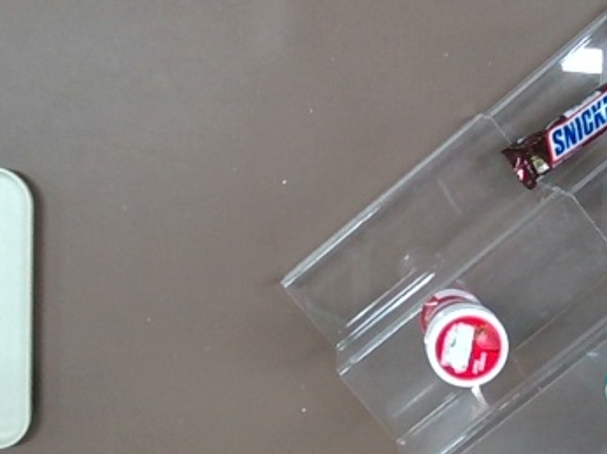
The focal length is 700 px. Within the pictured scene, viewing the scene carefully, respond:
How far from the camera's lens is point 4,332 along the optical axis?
63.5cm

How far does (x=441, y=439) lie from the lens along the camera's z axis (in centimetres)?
51.5

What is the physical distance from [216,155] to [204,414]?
0.758 feet

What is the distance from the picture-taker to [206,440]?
24.77 inches

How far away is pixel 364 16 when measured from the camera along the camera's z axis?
581 mm

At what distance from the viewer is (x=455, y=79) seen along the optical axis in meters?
0.579

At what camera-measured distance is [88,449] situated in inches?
25.25

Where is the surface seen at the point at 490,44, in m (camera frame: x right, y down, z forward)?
(0.155, -0.152, 0.573)

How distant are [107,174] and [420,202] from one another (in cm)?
26.9

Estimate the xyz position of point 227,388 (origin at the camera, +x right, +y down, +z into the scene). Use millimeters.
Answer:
(-67, 144, 621)

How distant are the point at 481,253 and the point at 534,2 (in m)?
0.212

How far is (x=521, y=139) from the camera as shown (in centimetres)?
56.8

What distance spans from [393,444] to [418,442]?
78 millimetres

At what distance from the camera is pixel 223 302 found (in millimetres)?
615

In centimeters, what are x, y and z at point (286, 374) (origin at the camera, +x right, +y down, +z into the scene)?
(-1.4, 13.0, 61.4)

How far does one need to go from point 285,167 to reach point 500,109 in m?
0.187

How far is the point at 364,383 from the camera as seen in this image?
1.924 feet

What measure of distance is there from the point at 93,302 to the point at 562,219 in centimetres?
41.3
